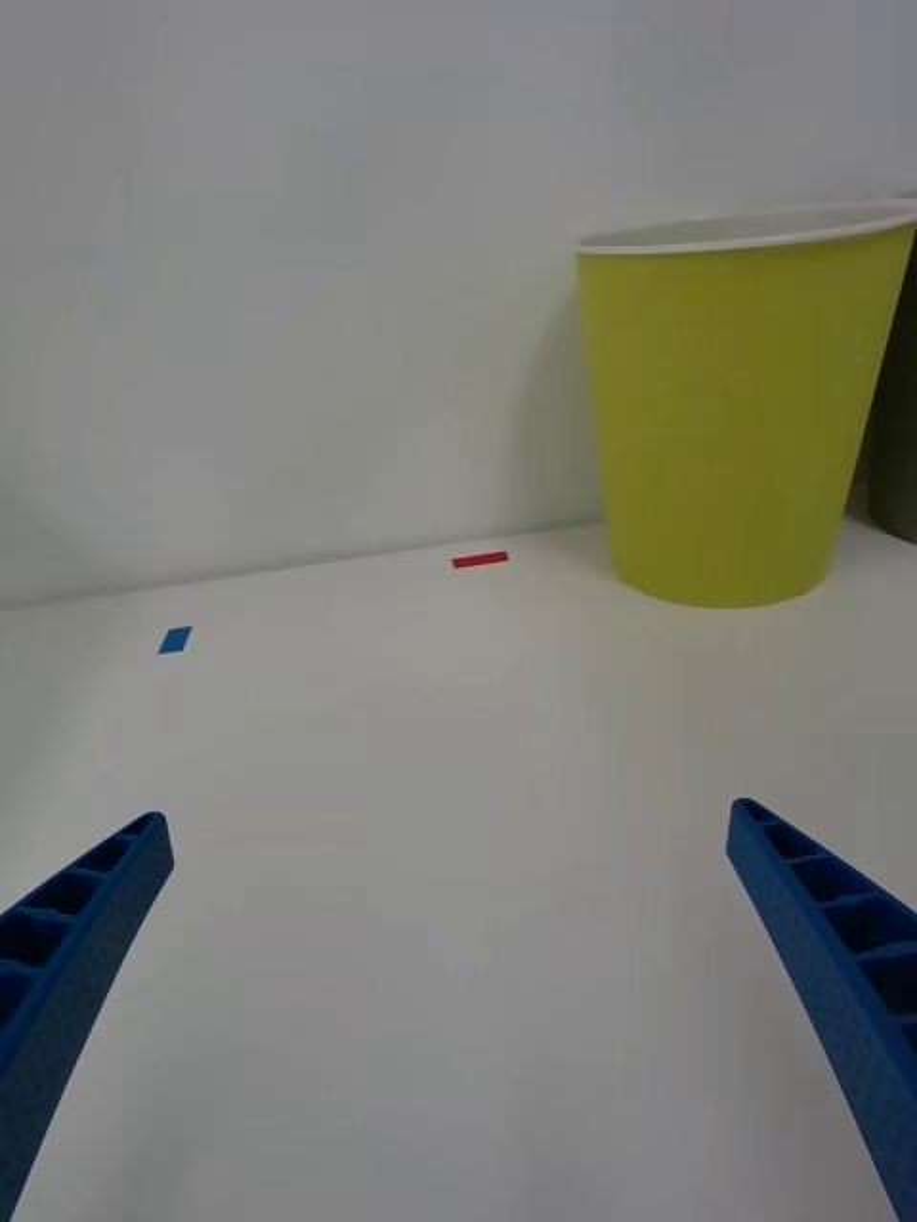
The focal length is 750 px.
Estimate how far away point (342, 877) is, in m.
0.351
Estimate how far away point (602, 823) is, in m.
0.359
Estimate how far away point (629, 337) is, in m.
0.446
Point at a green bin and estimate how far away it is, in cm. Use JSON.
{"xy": [736, 413], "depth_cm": 43.7}
